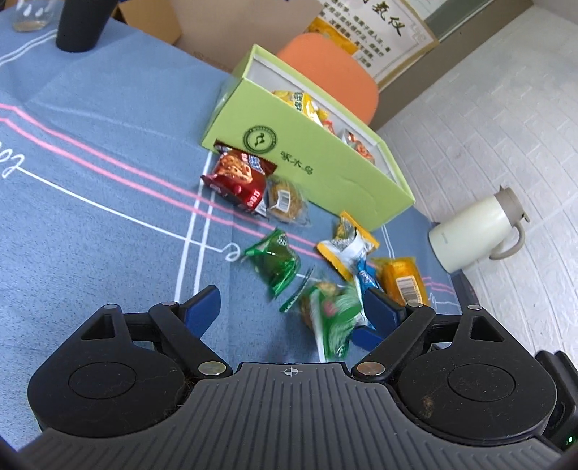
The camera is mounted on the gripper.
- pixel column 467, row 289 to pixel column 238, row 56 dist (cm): 90.7
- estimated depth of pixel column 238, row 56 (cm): 67.2
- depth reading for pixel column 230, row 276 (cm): 20.8
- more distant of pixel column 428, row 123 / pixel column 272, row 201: pixel column 428, row 123
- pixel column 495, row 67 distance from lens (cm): 69.6
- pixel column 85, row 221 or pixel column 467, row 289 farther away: pixel column 467, row 289
